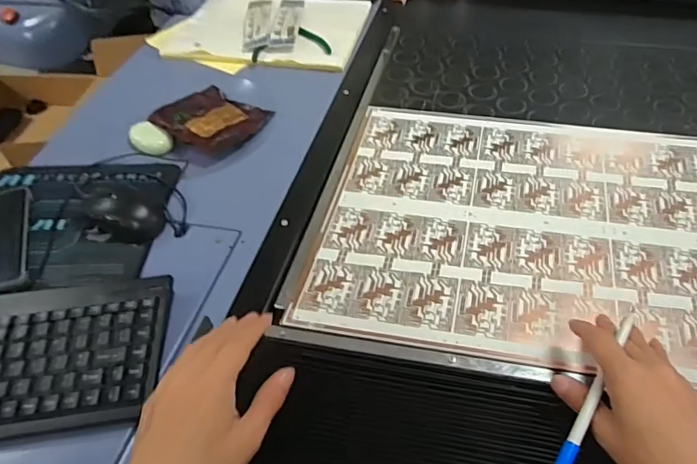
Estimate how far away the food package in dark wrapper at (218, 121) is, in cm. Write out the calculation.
Edges: (148, 120), (273, 113)
Actual span ≈ 18.4 cm
Span in the image = √((273 − 148)² + (120 − 113)²) = 125 px
Focal length ≈ 480 px
Depth = focal length × actual span ÷ span in the image = 480 × 18.4 ÷ 125 = 70.7 cm
